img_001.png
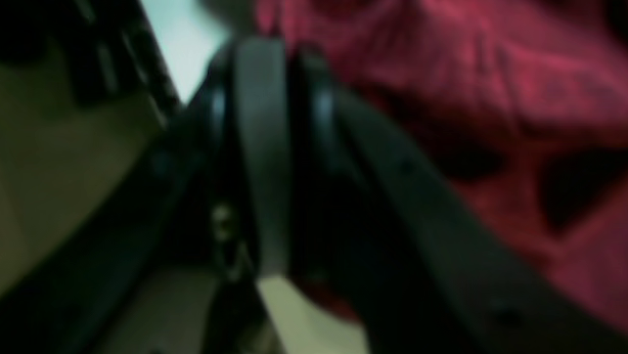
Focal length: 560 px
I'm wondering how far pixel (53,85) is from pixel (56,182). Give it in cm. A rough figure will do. Close to 19 cm.
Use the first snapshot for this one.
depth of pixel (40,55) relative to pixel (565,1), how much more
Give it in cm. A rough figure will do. Pixel (40,55) is farther by 91 cm.
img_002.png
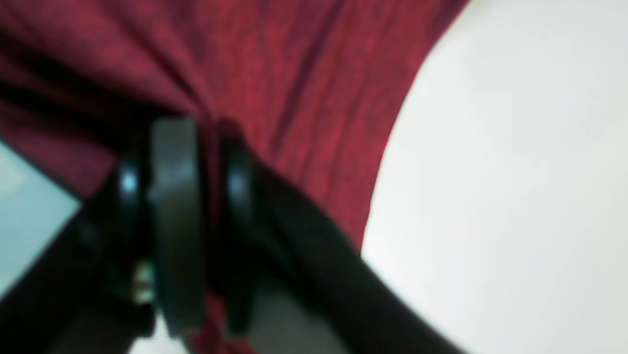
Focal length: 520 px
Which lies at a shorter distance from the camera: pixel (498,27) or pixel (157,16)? Pixel (157,16), I think.
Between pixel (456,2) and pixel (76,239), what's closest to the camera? Pixel (76,239), I think.
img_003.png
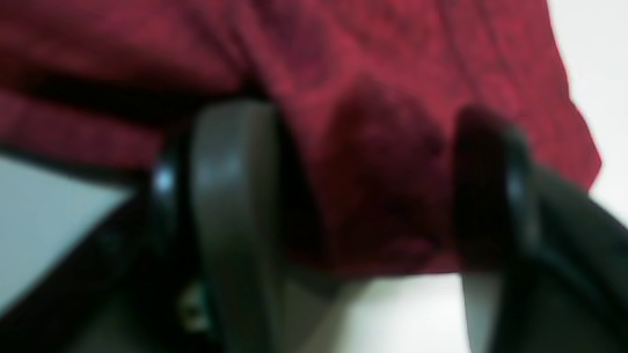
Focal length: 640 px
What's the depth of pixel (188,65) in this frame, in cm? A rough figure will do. Around 10 cm.
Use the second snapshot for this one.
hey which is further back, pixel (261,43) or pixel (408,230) Pixel (408,230) is the farther one.
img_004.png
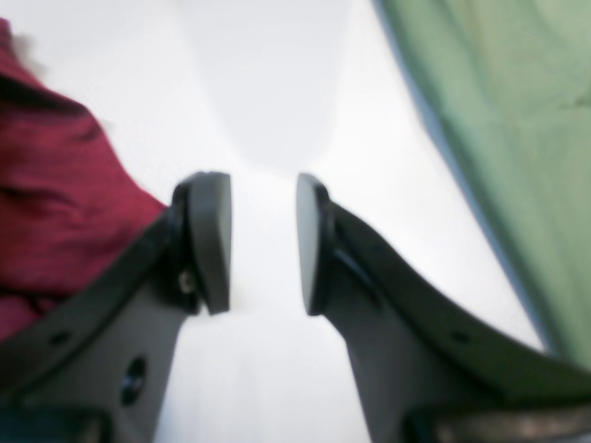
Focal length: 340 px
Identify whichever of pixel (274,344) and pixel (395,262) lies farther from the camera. Pixel (274,344), I'd say.
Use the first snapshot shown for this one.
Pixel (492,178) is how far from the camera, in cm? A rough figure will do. That's 16 cm.
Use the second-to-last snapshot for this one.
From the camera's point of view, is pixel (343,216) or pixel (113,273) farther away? Farther: pixel (343,216)
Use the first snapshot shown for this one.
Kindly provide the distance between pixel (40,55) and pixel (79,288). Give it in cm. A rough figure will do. ~116 cm
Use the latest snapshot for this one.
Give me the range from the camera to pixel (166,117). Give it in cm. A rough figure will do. That's 20 cm.
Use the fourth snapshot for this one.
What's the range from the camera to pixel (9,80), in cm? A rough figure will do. It's 18 cm away.
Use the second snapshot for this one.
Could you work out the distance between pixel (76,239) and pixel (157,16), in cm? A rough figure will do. approx 6 cm
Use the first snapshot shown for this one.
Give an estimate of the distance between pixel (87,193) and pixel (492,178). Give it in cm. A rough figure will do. ~103 cm
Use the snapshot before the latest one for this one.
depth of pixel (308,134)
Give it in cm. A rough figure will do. It's 10 cm away.
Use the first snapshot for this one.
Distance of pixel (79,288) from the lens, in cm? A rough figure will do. Depth: 6 cm.
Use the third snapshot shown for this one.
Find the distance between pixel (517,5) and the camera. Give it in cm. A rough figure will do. Looks like 12 cm.
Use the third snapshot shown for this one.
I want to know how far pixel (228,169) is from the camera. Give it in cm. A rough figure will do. Somewhere near 8 cm.
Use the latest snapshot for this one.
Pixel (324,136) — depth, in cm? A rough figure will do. Looks like 22 cm.
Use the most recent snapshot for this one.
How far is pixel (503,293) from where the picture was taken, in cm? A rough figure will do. About 21 cm from the camera.
